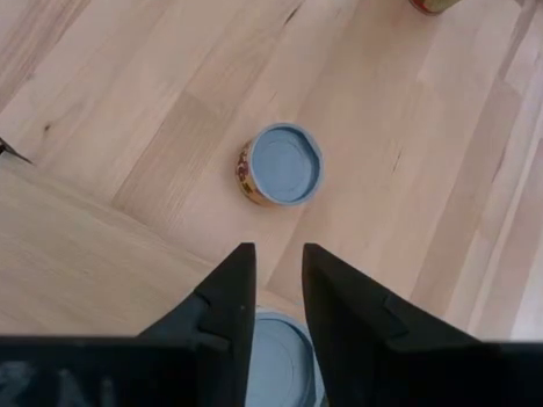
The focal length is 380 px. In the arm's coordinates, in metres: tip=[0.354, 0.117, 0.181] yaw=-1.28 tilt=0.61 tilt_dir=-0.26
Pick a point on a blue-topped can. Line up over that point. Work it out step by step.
Blue-topped can: at (275, 355)
Spot straight below the gripper: (181, 257)
Offset right in the picture: about 0.029 m
Offset up in the picture: about -0.044 m
Picture right, in the arm's axes = (cos(yaw), sin(yaw)) = (cos(-1.28), sin(-1.28)) = (0.287, -0.958)
Picture up, in the arm's axes = (-sin(yaw), cos(yaw)) = (0.958, 0.287)
Move = offset right * picture right + offset up * picture up = 0.029 * (0.287, -0.958) + (-0.044) * (0.958, 0.287) = (-0.034, -0.040) m
Target = tip + move = (0.354, 0.117) + (-0.034, -0.040) = (0.320, 0.077) m
Distance to move = sqrt((-0.034)^2 + (-0.040)^2) = 0.052 m
Lined up before the move (within 0.02 m)? 0.052 >= 0.02, so no
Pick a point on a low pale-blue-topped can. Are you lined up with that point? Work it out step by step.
Low pale-blue-topped can: at (279, 165)
Spot straight below the gripper: (181, 257)
Offset right in the picture: about 0.079 m
Offset up in the picture: about 0.071 m
Picture right, in the arm's axes = (cos(yaw), sin(yaw)) = (cos(-1.28), sin(-1.28)) = (0.287, -0.958)
Picture up, in the arm's axes = (-sin(yaw), cos(yaw)) = (0.958, 0.287)
Move = offset right * picture right + offset up * picture up = 0.079 * (0.287, -0.958) + 0.071 * (0.958, 0.287) = (0.091, -0.055) m
Target = tip + move = (0.354, 0.117) + (0.091, -0.055) = (0.445, 0.062) m
Distance to move = sqrt(0.091^2 + (-0.055)^2) = 0.106 m
Lined up (within 0.02 m)? 0.106 >= 0.02, so no
